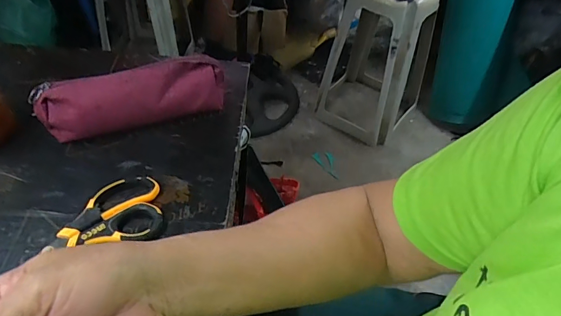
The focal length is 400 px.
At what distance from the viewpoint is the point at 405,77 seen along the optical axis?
4.440 ft

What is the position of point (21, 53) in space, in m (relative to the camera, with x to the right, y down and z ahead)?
(-0.405, -0.164, 0.623)

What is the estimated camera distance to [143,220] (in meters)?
0.42

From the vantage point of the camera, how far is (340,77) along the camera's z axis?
1.79 meters

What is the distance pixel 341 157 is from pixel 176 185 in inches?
43.03

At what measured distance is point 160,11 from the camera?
5.861 feet

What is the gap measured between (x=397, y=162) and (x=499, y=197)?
126.5 centimetres

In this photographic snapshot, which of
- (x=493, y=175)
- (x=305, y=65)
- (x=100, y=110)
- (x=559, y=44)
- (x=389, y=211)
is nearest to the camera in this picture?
(x=493, y=175)

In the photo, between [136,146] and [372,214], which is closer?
[372,214]

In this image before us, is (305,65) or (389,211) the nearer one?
(389,211)

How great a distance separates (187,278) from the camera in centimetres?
24.6

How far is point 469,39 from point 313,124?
0.64 m

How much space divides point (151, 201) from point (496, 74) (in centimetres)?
144.4

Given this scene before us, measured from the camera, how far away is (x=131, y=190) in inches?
17.95

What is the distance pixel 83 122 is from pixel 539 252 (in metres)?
0.48

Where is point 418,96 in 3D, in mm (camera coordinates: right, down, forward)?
(520, -233, 1497)

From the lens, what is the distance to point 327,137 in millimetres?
1604

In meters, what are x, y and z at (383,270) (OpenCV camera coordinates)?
(0.088, 0.095, 0.337)

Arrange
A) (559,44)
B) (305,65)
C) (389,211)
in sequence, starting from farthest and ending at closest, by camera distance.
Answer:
(305,65)
(559,44)
(389,211)

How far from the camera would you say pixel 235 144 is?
0.52m

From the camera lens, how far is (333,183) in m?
1.40

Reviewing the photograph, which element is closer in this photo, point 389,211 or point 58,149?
point 389,211

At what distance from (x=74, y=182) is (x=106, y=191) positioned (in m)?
0.05
